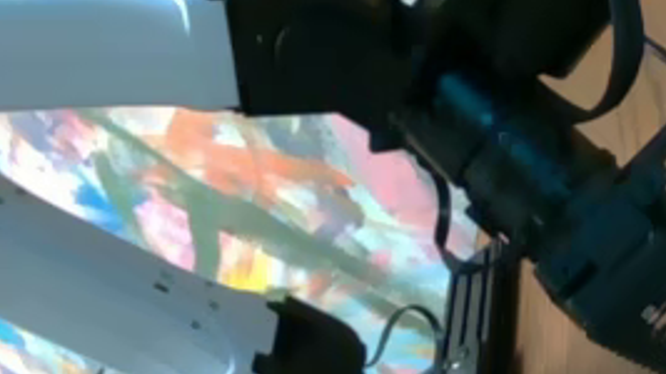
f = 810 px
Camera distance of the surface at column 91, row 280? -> I'd say 40.7 cm.
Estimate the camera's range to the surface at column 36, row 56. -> I'd estimate 33.2 cm.
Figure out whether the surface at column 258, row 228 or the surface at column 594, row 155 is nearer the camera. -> It looks like the surface at column 594, row 155 is nearer.
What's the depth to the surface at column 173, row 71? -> Somewhere near 32.9 cm.
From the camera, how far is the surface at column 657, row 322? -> Close to 28.7 cm.
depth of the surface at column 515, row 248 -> Approximately 33.3 cm.
